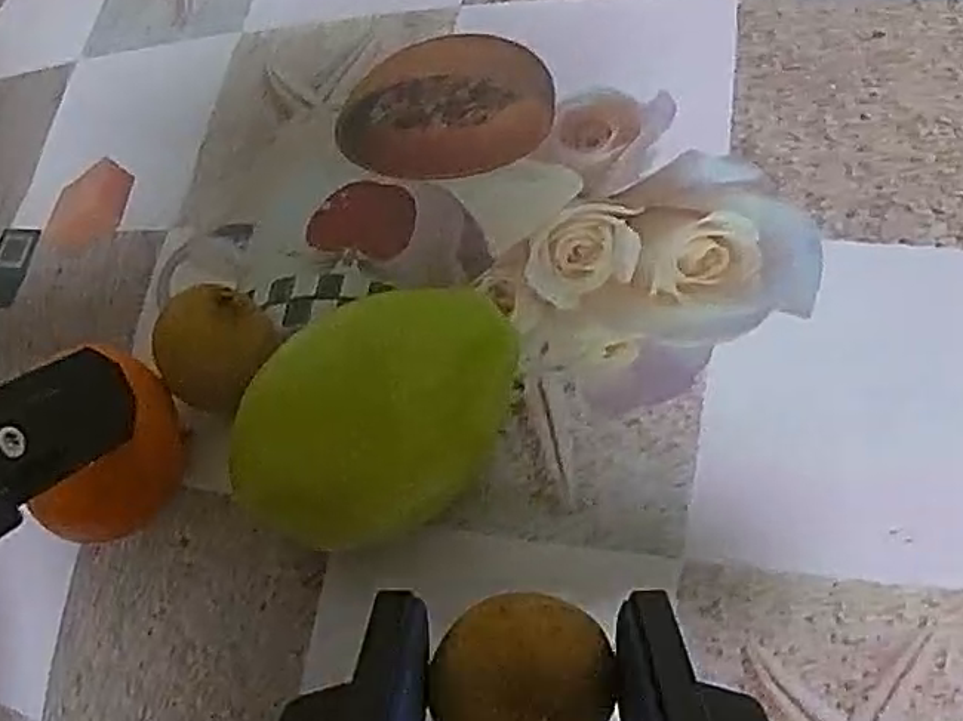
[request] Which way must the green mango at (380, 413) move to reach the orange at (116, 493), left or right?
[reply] left
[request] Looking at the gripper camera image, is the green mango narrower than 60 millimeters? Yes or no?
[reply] Yes.
